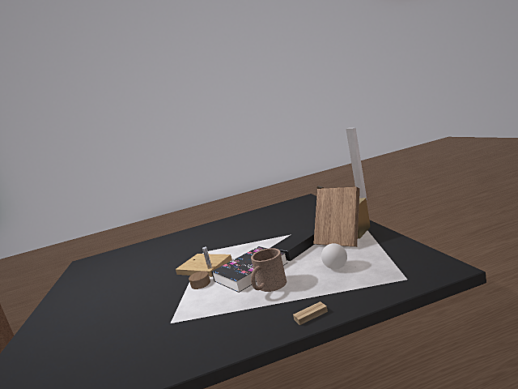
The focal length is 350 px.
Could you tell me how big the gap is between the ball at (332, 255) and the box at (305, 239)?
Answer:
~12 centimeters
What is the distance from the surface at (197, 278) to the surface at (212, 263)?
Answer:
~11 centimeters
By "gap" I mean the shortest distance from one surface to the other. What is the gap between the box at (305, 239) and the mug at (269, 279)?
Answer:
~9 centimeters
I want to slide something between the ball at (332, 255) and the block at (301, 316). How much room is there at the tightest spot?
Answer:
~15 centimeters
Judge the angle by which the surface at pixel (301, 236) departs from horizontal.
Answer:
~1°
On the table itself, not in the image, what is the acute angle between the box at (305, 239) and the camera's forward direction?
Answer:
~48°
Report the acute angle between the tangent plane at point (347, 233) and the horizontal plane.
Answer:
~60°
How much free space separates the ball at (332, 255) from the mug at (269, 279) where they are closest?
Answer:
~10 centimeters
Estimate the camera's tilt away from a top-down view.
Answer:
~77°
